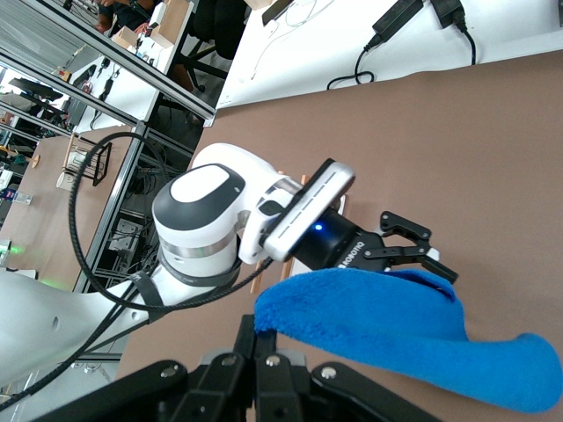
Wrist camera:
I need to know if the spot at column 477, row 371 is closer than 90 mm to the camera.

No.

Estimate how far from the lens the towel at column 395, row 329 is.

188 mm.

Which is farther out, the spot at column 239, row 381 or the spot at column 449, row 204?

The spot at column 449, row 204.

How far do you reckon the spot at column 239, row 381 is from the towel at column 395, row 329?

109 mm.

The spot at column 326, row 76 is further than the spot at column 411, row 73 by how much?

179 mm.

